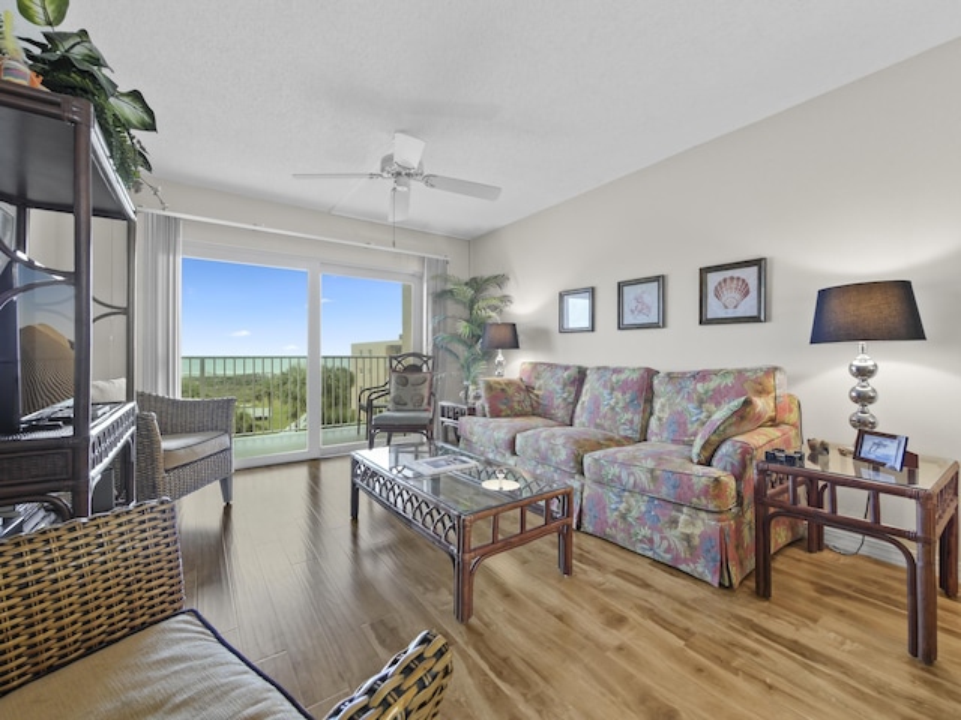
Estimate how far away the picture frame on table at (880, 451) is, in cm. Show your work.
Endpoints: (855, 444), (905, 454)
Actual size ≈ 21.8 cm
Size in pixels = √((905 - 855)² + (454 - 444)²) = 51 px
Focal length ≈ 430 px
Depth = focal length × actual size / size in pixels = 430 × 21.8 / 51 = 183.8 cm
